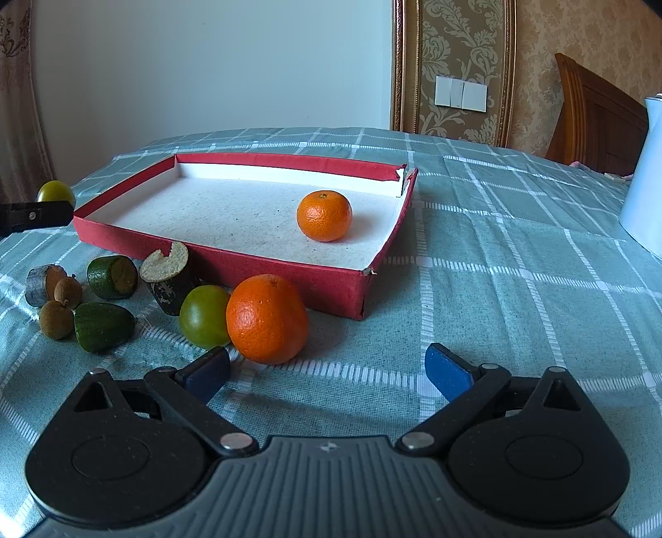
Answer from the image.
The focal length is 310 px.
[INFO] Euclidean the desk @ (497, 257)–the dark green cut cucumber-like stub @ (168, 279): 24.3 cm
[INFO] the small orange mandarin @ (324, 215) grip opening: 4.4 cm
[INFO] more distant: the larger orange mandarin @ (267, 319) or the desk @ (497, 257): The desk
